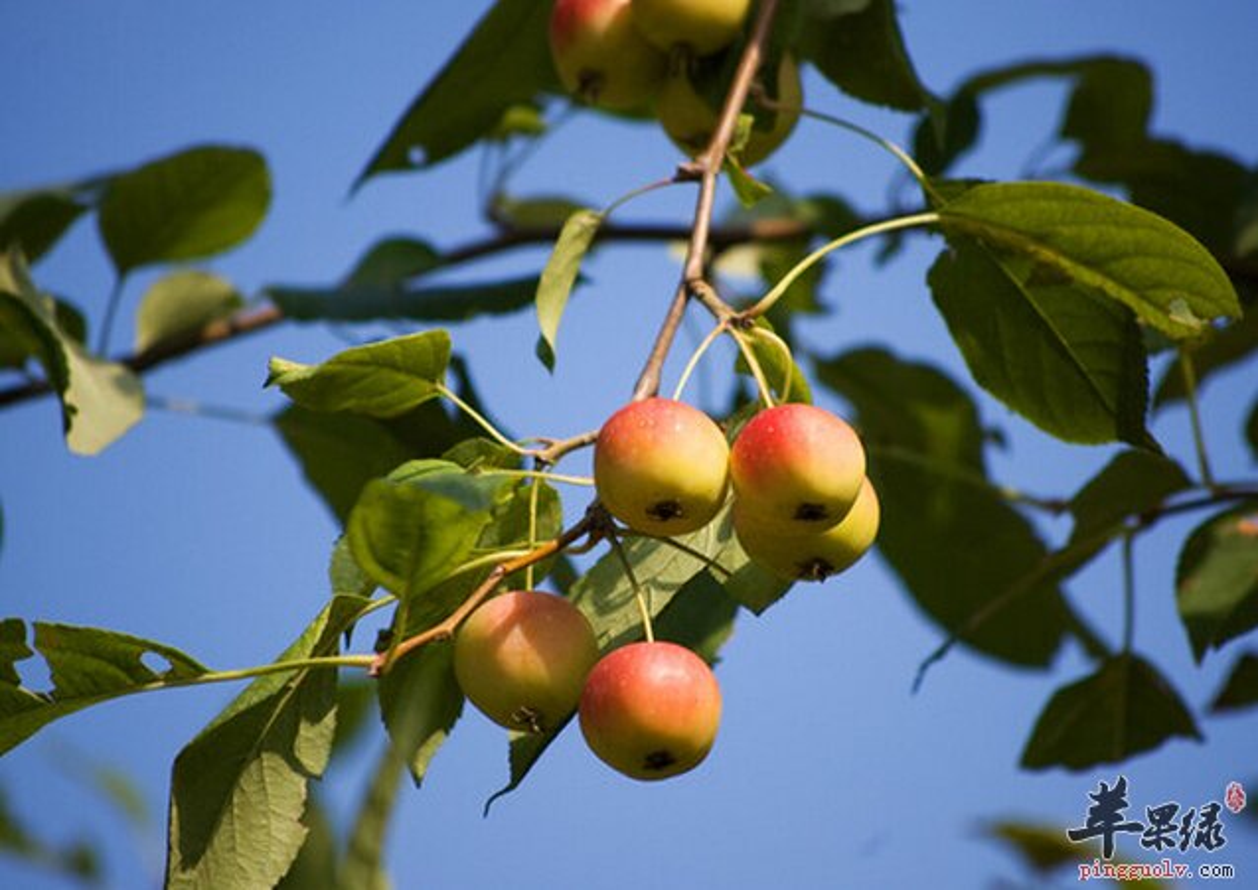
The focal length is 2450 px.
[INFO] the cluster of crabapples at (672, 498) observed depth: 38.6 cm
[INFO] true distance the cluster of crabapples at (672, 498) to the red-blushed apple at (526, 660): 3.6 cm
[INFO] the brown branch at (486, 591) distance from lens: 40.9 cm
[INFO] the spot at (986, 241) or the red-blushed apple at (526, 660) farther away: The spot at (986, 241)
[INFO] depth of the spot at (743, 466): 39.4 cm
